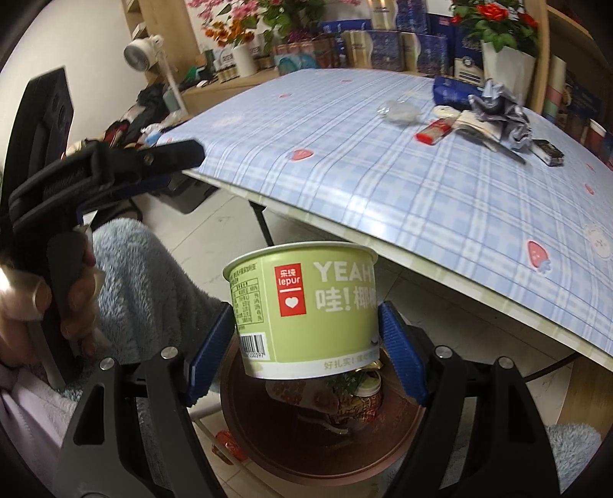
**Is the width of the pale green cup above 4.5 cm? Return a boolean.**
True

